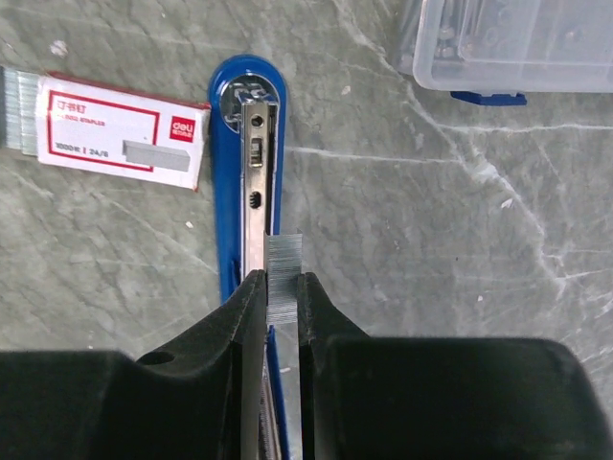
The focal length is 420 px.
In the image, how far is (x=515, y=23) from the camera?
17.7cm

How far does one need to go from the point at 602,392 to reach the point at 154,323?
0.45 metres

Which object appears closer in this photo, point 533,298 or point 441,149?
point 441,149

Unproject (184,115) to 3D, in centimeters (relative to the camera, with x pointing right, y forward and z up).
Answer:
(-5.2, 17.6, 4.9)

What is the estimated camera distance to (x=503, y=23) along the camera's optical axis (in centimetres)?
17.5

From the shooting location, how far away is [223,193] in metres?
0.22

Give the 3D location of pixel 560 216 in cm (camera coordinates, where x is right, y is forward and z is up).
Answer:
(18.1, 29.6, 1.0)

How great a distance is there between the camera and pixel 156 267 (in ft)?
0.75

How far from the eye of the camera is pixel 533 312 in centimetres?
33.8

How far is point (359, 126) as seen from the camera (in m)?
0.22

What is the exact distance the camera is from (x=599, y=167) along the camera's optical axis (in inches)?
11.24

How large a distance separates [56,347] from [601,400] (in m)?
0.51

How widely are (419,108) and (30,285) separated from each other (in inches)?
8.93

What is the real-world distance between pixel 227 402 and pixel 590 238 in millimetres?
338

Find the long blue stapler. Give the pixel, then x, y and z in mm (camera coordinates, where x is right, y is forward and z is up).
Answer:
(255, 144), at (-23, 187, 39)

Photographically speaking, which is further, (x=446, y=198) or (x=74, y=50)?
(x=446, y=198)

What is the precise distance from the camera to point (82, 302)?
224mm

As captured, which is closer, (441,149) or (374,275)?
(441,149)
